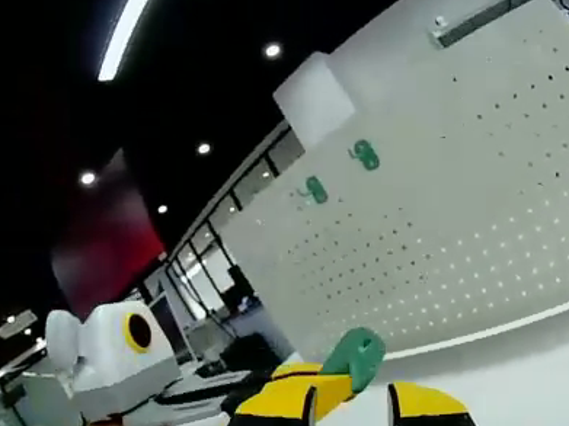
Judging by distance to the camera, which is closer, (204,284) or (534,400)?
(534,400)

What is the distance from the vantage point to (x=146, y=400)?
0.150 m

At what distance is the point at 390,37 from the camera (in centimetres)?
247.7

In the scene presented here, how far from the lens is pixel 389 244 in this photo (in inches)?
16.48

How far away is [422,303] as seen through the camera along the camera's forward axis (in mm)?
407

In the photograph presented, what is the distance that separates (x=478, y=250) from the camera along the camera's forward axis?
33.3 centimetres

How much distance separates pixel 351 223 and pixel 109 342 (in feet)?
1.213

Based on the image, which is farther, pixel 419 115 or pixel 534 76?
pixel 419 115

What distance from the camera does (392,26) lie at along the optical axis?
2.431 meters

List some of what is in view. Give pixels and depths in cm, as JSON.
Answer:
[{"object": "hook", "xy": [352, 355], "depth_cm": 14.3}]

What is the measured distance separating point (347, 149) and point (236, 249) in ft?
1.151

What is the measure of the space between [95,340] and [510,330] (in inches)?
18.30

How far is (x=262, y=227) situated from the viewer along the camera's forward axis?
1.905 ft

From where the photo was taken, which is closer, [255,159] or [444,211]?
[444,211]

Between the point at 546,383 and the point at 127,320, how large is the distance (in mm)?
378

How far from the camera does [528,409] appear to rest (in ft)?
0.594

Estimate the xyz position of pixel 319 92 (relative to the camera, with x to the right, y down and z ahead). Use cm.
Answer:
(29.8, -119.0, 285.5)

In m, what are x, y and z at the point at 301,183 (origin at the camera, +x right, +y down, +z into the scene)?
(0.027, -0.046, 0.488)
